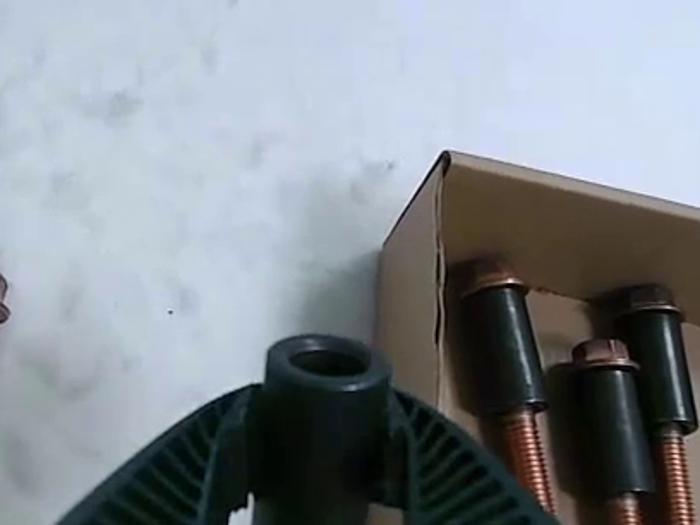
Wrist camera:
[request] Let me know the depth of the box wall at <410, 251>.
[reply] about 8.0 in
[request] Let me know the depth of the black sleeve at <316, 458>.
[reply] about 4.7 in
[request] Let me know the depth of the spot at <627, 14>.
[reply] about 13.0 in
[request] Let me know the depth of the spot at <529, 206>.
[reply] about 8.0 in
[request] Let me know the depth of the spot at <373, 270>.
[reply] about 9.2 in
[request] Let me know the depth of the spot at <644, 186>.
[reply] about 11.2 in
